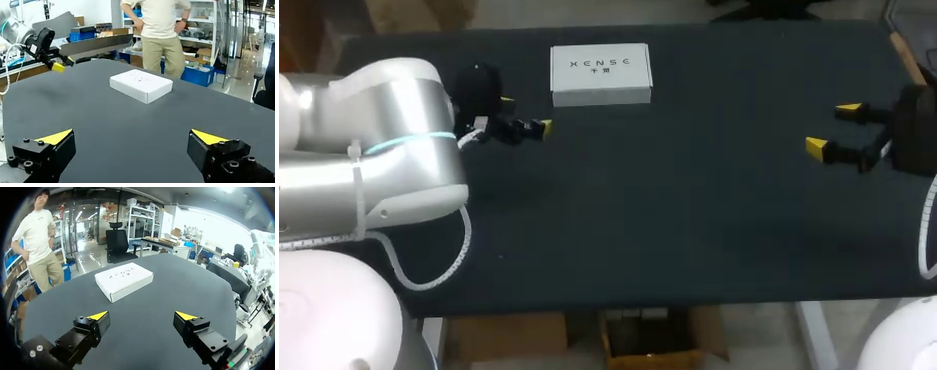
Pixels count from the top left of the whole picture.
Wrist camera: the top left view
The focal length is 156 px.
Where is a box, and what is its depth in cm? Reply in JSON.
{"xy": [140, 85], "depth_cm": 53.4}
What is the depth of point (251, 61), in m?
3.710
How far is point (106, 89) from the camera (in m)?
0.602
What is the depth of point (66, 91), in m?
0.578
